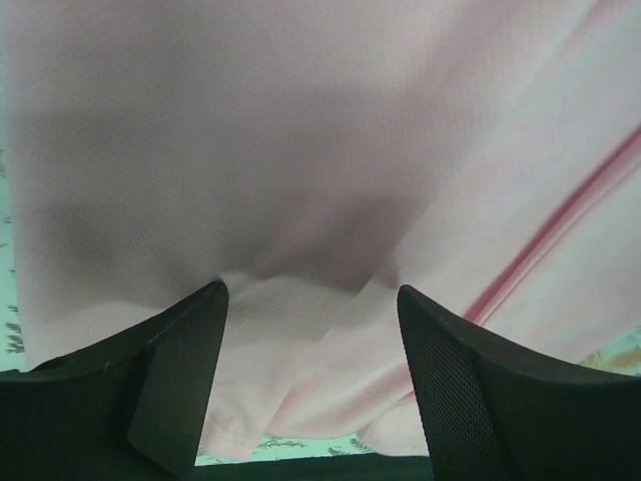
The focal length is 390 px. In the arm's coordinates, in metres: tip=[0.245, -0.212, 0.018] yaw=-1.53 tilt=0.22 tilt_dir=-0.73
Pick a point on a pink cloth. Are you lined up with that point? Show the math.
Pink cloth: at (318, 154)
Where the gripper would land: (307, 282)
Gap right in the picture ≈ 0.003 m
Gap up in the picture ≈ 0.055 m
Picture right, in the arm's axes = (cos(yaw), sin(yaw)) = (cos(-1.53), sin(-1.53)) = (0.041, -0.999)
Picture up, in the arm's axes = (-sin(yaw), cos(yaw)) = (0.999, 0.041)
Move = gap right × picture right + gap up × picture up = 0.003 × (0.041, -0.999) + 0.055 × (0.999, 0.041) = (0.055, -0.001) m
Target = tip + move = (0.245, -0.212) + (0.055, -0.001) = (0.300, -0.213) m
Length of the move = √(0.055² + (-0.001)²) = 0.055 m
Lined up (within 0.02 m)? 0.055 ≥ 0.02, so no
